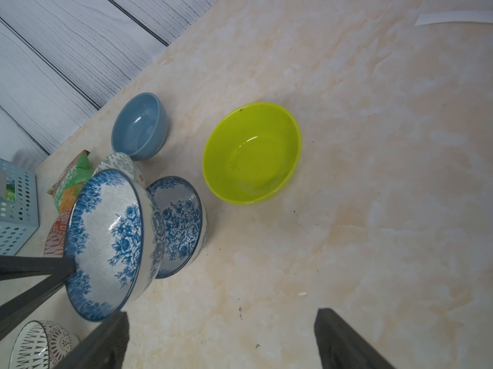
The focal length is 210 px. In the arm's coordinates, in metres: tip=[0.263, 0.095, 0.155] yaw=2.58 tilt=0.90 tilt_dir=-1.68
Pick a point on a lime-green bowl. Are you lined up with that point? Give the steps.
Lime-green bowl: at (253, 148)
Going straight down, the gripper lands at: (285, 286)
Gap right in the image ≈ -0.025 m
Gap up in the image ≈ 0.152 m
Image right, in the arm's axes = (cos(yaw), sin(yaw)) = (cos(2.58), sin(2.58)) = (-0.846, 0.533)
Image up, in the arm's axes = (-sin(yaw), cos(yaw)) = (-0.533, -0.846)
Move = gap right × image right + gap up × image up = -0.025 × (-0.846, 0.533) + 0.152 × (-0.533, -0.846) = (-0.060, -0.142) m
Goal = tip + move = (0.263, 0.095) + (-0.060, -0.142) = (0.203, -0.047) m
Length of the move = √((-0.060)² + (-0.142)²) = 0.154 m
Lined up (within 0.02 m)? 0.154 ≥ 0.02, so no
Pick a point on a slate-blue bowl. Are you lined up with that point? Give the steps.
Slate-blue bowl: at (140, 129)
Going straight down, the gripper lands at: (285, 286)
Gap right in the image ≈ -0.242 m
Gap up in the image ≈ 0.242 m
Image right, in the arm's axes = (cos(yaw), sin(yaw)) = (cos(2.58), sin(2.58)) = (-0.846, 0.533)
Image up, in the arm's axes = (-sin(yaw), cos(yaw)) = (-0.533, -0.846)
Move = gap right × image right + gap up × image up = -0.242 × (-0.846, 0.533) + 0.242 × (-0.533, -0.846) = (0.076, -0.334) m
Goal = tip + move = (0.263, 0.095) + (0.076, -0.334) = (0.339, -0.239) m
Length of the move = √(0.076² + (-0.334)²) = 0.343 m
Lined up (within 0.02 m)? 0.343 ≥ 0.02, so no
